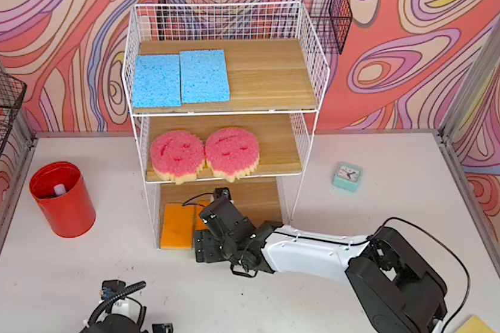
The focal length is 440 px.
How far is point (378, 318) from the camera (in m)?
0.56
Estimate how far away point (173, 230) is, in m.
0.99
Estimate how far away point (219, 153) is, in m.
0.80
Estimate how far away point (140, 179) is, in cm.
80.3
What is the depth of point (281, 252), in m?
0.67
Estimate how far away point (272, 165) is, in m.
0.83
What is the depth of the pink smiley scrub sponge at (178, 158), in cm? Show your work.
Endpoints: (151, 158), (204, 158)
Physical size ≈ 9.7 cm
Apparent size = 204 - 151 = 53 px
Depth = focal length × physical size / apparent size = 440 × 9.7 / 53 = 80.5 cm
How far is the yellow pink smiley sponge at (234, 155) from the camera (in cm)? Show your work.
Endpoints: (205, 155), (262, 155)
Physical size ≈ 10.3 cm
Apparent size = 262 - 205 = 57 px
Depth = focal length × physical size / apparent size = 440 × 10.3 / 57 = 79.5 cm
